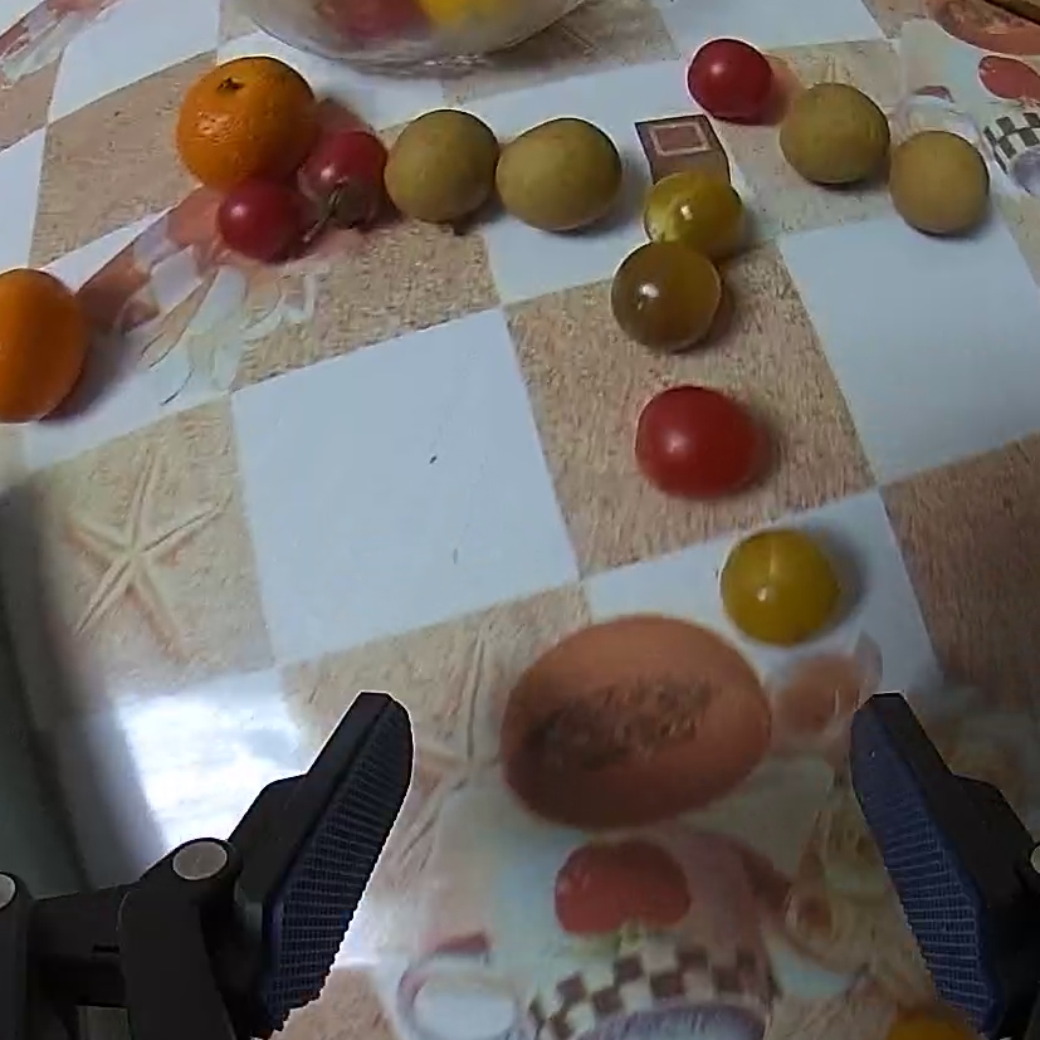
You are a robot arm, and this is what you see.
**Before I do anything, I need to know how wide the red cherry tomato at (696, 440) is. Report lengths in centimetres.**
2.4 cm.

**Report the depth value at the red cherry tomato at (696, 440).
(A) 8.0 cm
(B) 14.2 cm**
(B) 14.2 cm

